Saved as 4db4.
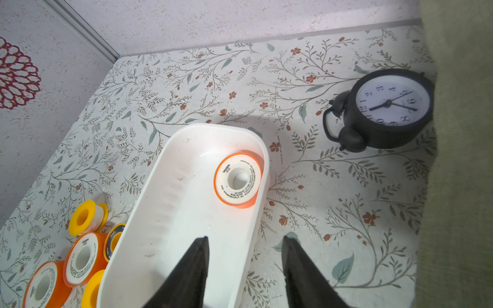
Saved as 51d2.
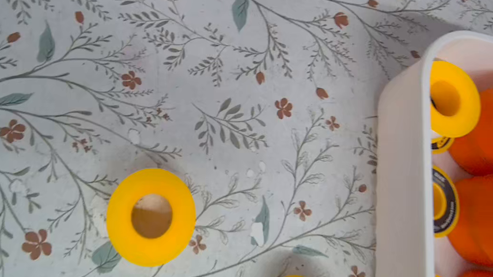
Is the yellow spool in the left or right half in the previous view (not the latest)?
left
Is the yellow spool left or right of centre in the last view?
left
